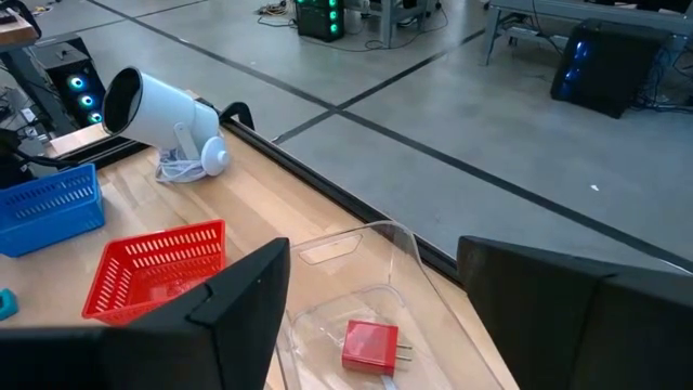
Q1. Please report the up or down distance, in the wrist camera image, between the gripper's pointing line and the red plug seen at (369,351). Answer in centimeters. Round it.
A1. 23 cm down

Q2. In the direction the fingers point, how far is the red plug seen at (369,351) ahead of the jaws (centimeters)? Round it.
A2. ~19 cm

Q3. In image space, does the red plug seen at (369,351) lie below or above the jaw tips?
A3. below

